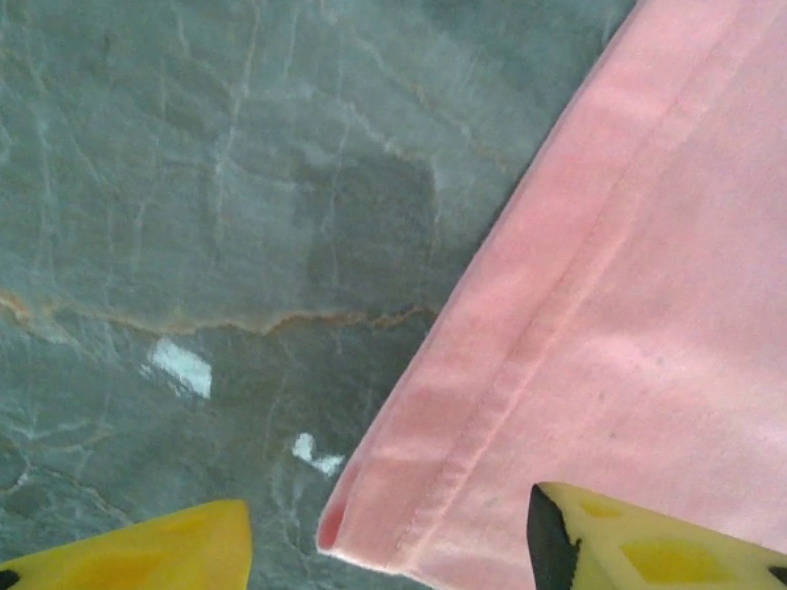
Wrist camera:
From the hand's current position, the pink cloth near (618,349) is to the right.
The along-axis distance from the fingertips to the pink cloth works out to 3.0 cm.
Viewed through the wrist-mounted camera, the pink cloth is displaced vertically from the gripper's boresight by 1.7 cm up.
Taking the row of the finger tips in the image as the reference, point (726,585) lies below it.
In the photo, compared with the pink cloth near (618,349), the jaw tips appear lower.
